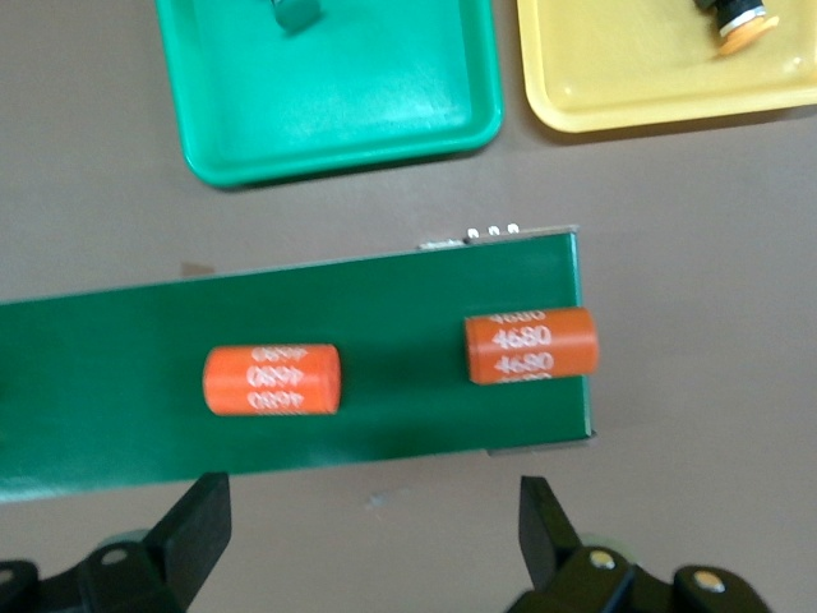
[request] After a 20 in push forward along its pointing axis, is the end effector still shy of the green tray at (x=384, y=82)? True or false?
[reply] false
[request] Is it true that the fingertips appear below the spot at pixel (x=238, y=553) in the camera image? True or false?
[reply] false
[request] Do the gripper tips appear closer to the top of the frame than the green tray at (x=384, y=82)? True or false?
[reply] false
